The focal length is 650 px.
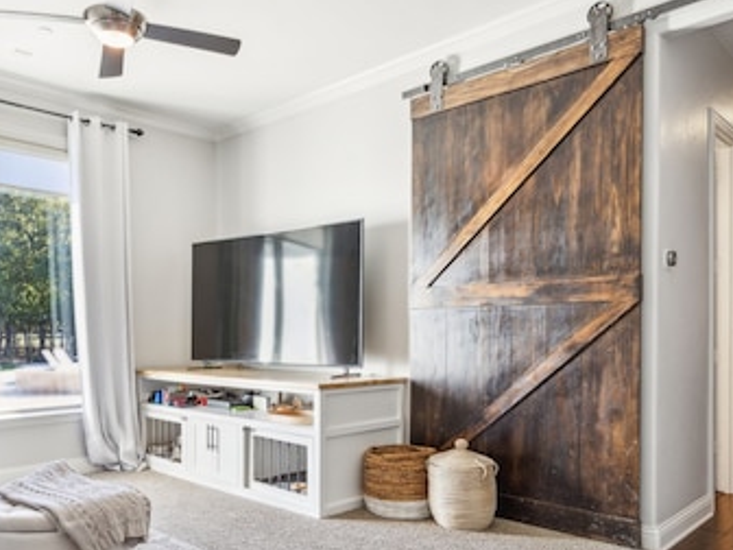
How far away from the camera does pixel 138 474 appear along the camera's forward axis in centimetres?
442

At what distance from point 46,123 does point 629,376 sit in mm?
4097

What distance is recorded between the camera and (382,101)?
14.8 feet

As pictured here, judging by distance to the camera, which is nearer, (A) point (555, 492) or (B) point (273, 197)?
(A) point (555, 492)

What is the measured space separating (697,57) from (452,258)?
1566 millimetres

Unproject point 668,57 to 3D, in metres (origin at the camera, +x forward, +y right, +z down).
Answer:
(3.40, 1.39, -1.01)

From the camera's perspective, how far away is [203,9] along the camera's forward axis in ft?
11.6

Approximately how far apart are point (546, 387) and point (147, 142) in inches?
140

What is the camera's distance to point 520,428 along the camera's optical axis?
11.9 feet

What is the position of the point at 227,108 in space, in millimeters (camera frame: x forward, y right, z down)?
(5089, -1106, -1292)

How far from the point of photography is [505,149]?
3.77 m

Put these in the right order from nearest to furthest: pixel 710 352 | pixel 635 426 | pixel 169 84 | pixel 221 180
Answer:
pixel 635 426
pixel 710 352
pixel 169 84
pixel 221 180

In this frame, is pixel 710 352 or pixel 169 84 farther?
pixel 169 84

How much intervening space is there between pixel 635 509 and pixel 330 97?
10.7ft

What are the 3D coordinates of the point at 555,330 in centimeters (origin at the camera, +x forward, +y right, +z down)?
(350, 95, 30)

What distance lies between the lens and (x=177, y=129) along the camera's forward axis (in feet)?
17.5

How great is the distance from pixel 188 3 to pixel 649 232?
2574mm

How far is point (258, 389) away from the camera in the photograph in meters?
4.04

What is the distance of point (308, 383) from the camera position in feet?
12.3

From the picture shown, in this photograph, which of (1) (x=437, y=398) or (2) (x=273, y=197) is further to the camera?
(2) (x=273, y=197)

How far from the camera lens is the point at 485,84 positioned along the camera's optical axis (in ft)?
12.8

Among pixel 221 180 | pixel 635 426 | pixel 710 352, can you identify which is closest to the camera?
pixel 635 426

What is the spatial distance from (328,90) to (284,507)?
9.47 ft
